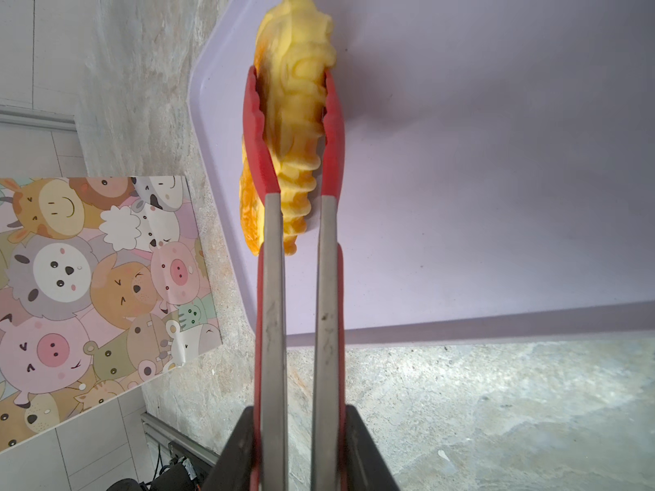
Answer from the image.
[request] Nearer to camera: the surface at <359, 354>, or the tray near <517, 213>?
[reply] The tray near <517, 213> is closest.
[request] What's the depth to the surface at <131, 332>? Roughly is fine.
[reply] The camera is 0.26m from the surface at <131, 332>.
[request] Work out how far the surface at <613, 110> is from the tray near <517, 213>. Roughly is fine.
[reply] roughly 0.04m
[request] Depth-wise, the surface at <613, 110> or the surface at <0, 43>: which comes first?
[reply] The surface at <613, 110>, I think.
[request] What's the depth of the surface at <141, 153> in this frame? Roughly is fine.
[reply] Approximately 0.41m.
